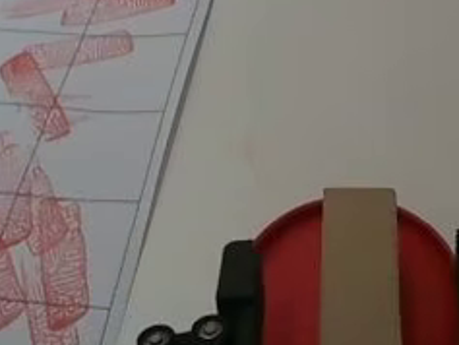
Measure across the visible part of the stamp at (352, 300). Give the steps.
Real size ≈ 1.7 cm
Opposite edges: (320, 300), (399, 300)
Apparent size = 399 − 320 = 79 px
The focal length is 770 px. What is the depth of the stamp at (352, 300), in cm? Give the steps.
Distance = focal length × real size ÷ apparent size = 770 × 1.7 ÷ 79 = 16.6 cm
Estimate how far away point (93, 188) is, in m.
0.240
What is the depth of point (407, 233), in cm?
22.1
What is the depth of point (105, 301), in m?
0.218
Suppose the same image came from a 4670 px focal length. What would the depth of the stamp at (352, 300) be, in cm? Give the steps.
Distance = focal length × real size ÷ apparent size = 4670 × 1.7 ÷ 79 = 100.5 cm
